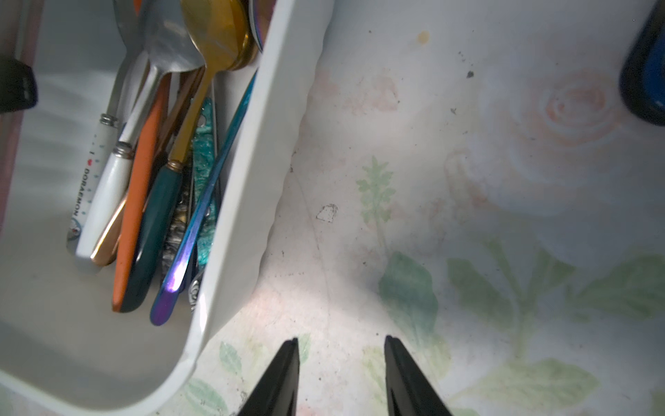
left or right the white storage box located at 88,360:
Left.
